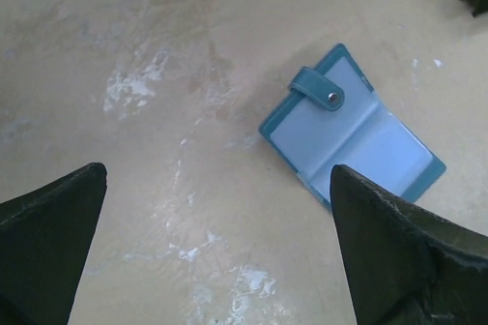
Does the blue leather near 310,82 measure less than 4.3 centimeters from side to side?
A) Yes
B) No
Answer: A
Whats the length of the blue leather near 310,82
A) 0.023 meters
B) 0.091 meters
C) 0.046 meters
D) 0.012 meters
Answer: C
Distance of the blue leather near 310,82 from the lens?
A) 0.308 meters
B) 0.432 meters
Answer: A
